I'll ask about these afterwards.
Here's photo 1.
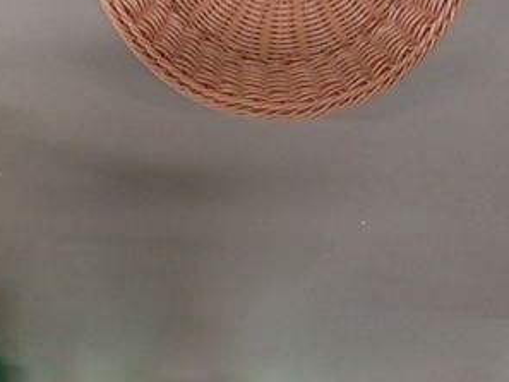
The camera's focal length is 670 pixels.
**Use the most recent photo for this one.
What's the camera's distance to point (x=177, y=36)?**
It's roughly 54.0 centimetres from the lens.

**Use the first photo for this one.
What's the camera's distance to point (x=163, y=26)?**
Looks like 53.5 centimetres.

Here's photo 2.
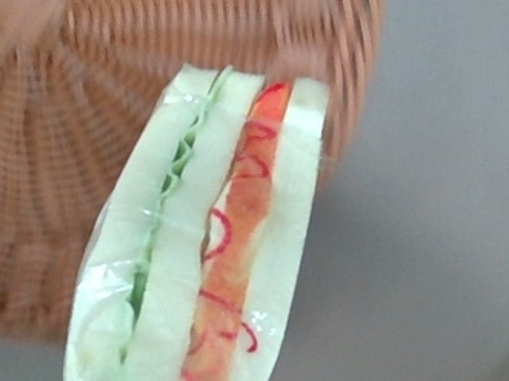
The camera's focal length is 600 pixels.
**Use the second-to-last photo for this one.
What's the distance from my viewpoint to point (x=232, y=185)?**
About 62.3 centimetres.

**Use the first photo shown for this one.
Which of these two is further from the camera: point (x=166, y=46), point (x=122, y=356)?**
Farther: point (x=122, y=356)

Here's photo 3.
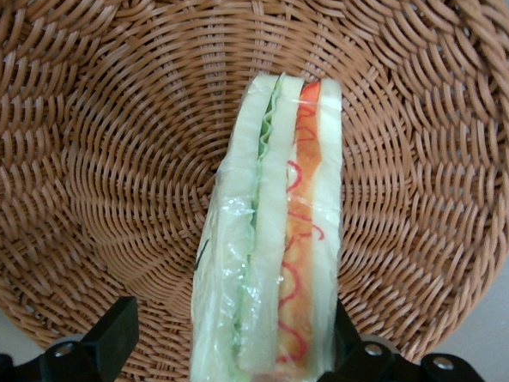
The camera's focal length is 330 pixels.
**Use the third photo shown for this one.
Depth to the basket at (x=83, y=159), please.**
20.3 centimetres or so.

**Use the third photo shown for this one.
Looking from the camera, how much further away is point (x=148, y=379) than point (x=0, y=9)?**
About 7.3 centimetres.

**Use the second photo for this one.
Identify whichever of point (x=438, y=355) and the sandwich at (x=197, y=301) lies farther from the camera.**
The more distant is point (x=438, y=355).

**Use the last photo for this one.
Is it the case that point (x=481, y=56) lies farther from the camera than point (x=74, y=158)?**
no

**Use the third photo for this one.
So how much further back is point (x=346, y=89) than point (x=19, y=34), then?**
3.4 centimetres.

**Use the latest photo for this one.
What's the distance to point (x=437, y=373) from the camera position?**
About 9.2 centimetres.

